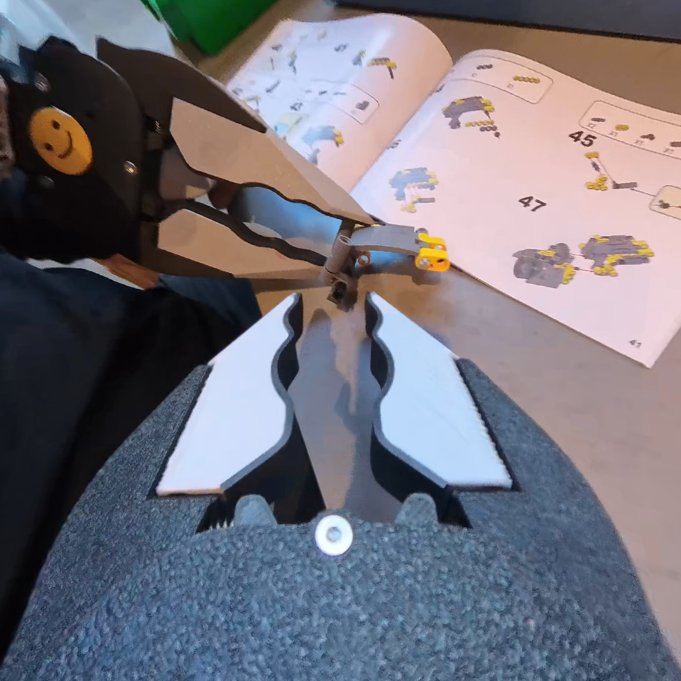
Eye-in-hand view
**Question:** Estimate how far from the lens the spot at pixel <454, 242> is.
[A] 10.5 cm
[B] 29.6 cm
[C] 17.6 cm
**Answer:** [C]

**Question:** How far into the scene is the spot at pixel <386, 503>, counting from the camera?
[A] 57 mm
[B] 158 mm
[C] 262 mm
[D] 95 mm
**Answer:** [B]

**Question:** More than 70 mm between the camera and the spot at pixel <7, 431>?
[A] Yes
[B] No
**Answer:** [A]

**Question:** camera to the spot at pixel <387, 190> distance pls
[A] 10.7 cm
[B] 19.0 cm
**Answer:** [B]

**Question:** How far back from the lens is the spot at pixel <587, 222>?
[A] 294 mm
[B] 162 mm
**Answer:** [B]

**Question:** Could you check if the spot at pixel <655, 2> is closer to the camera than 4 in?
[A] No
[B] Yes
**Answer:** [A]

